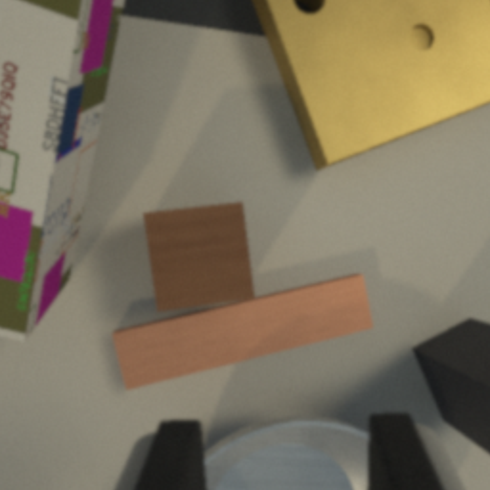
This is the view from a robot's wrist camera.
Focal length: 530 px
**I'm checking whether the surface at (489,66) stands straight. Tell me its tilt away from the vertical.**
90°

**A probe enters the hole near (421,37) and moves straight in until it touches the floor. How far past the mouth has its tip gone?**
0.4 centimeters

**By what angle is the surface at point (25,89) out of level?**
22°

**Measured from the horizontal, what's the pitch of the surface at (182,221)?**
0°

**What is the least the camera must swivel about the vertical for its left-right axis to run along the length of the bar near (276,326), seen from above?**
12°

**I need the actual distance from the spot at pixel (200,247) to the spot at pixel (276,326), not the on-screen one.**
5.4 centimeters

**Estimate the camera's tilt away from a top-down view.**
6°

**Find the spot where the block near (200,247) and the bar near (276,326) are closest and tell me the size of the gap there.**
0.5 centimeters

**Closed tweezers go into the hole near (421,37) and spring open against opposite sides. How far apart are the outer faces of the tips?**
1.1 centimeters

